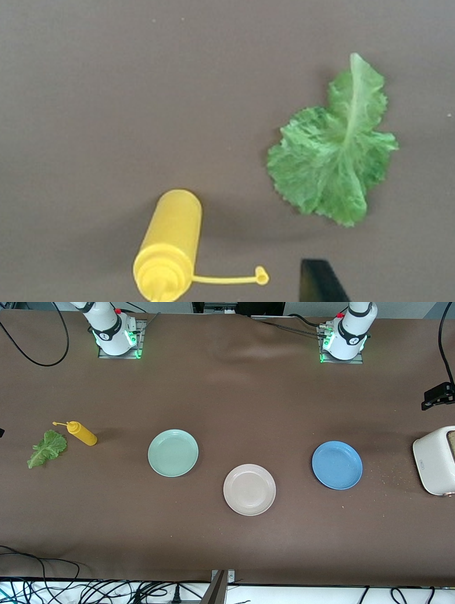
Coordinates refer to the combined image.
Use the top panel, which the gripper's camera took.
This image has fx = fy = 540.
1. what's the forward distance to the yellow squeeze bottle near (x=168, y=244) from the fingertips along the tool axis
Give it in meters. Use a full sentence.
Ignoring sideways offset, the yellow squeeze bottle near (x=168, y=244) is ahead of the fingertips along the gripper's pointing direction by 0.252 metres.
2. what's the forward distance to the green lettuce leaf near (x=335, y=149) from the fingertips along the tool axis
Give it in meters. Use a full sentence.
Ignoring sideways offset, the green lettuce leaf near (x=335, y=149) is ahead of the fingertips along the gripper's pointing direction by 0.352 metres.
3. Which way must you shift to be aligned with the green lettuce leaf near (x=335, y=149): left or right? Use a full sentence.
Measured against the claw, the green lettuce leaf near (x=335, y=149) lies right.
